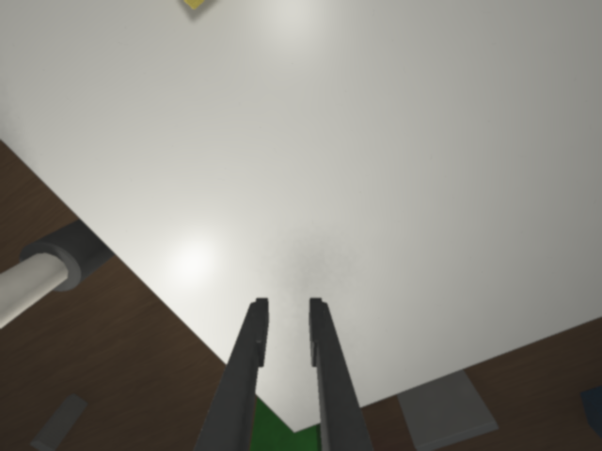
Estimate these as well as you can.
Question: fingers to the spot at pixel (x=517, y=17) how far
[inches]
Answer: 16.7

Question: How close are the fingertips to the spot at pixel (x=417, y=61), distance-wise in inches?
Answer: 13.7

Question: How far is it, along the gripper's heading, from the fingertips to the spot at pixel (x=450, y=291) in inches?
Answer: 10.7

